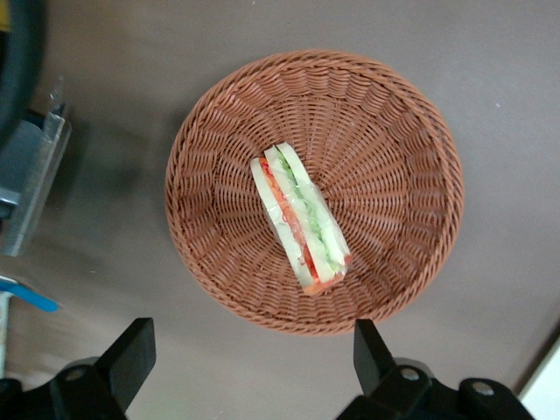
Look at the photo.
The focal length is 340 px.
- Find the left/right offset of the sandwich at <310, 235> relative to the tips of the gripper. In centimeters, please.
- Maybe 3.7 cm right.
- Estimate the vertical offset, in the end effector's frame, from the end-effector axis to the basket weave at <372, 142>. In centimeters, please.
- Go 9.4 cm up.
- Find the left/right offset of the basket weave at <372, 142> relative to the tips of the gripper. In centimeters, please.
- Maybe 10.6 cm right.
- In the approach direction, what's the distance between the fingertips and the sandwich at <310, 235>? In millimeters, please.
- The sandwich at <310, 235> is 131 mm ahead.
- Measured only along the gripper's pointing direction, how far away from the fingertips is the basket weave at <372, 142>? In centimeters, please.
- Roughly 20.3 cm ahead of the tips.
